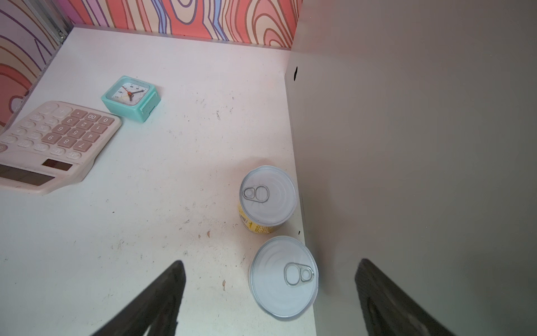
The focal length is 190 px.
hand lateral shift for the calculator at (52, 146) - left: 301 mm
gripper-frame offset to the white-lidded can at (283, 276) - right: 16 mm, then down: 103 mm, then forward: 69 mm
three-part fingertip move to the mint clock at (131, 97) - left: 229 mm, then up: 41 mm, then forward: 269 mm
